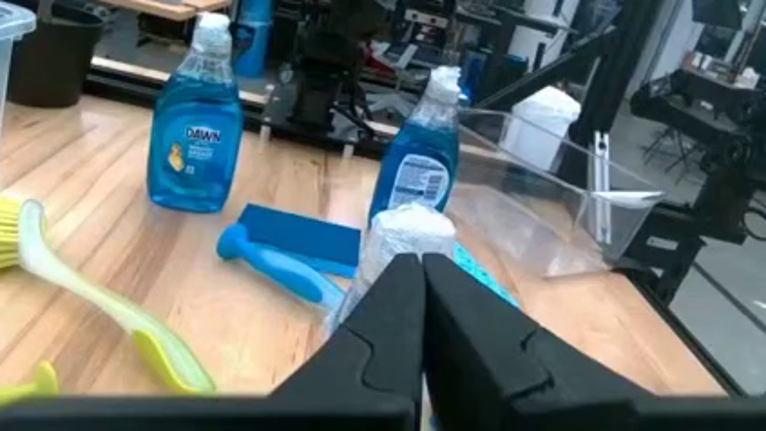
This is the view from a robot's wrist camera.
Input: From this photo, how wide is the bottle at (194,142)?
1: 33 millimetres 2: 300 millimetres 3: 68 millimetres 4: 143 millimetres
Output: 3
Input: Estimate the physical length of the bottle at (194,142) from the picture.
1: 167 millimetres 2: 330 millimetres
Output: 1
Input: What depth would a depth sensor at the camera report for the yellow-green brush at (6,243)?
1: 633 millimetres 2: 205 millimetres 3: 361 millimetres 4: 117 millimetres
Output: 3
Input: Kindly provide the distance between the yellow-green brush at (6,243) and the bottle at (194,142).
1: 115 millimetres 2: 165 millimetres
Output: 2
